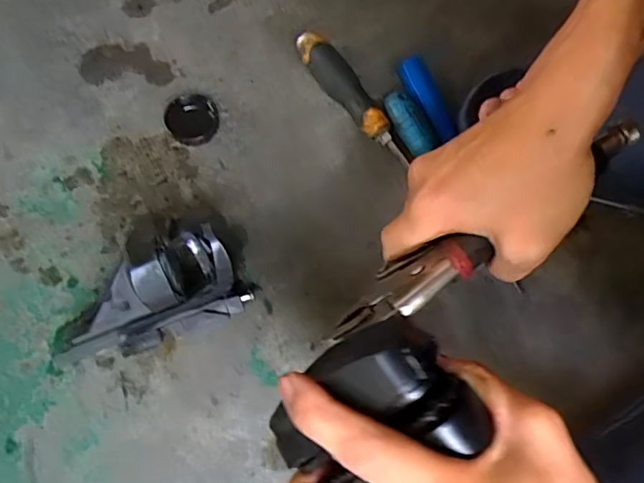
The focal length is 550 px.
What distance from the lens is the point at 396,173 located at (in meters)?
0.47

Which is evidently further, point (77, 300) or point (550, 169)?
point (77, 300)

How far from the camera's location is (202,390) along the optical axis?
1.355 feet

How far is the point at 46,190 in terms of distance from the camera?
17.91 inches

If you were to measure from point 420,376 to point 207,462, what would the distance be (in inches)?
9.40

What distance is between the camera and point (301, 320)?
43.5cm

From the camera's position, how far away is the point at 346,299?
1.462 ft

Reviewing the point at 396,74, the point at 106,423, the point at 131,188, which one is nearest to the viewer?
the point at 106,423

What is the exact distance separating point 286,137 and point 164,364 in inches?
8.49

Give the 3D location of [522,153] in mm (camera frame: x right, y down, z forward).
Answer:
(102, -45, 278)

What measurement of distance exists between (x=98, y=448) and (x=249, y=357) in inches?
4.91

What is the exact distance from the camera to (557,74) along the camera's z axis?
277 mm

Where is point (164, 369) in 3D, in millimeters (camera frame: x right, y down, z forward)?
(-119, 97, 414)

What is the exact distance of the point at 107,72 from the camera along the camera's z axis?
1.610ft

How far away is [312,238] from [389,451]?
0.27 meters

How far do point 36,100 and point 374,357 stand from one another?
16.09 inches

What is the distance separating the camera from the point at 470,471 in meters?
0.21

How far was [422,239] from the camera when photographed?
30.7 cm

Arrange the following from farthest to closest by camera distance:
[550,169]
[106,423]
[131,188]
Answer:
[131,188]
[106,423]
[550,169]

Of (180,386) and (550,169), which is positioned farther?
(180,386)

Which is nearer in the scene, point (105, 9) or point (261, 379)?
point (261, 379)

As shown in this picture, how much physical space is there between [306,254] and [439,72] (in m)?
0.22

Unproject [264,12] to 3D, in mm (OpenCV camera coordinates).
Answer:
(-54, -217, 518)
